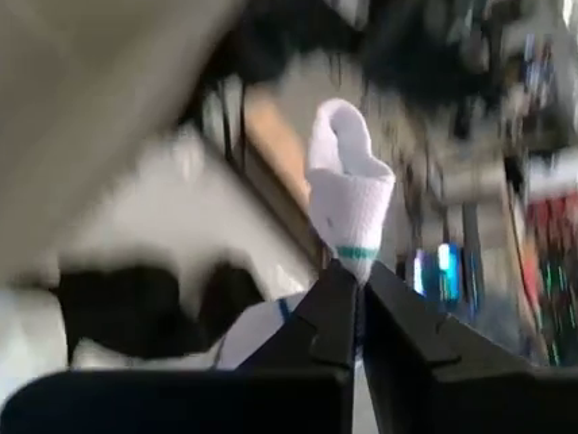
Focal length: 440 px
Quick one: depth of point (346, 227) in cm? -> The camera is 10 centimetres from point (346, 227).
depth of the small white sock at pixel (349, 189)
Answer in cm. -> It's 10 centimetres away.
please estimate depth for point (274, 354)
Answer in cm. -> That's 6 centimetres.
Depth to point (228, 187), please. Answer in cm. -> About 54 centimetres from the camera.
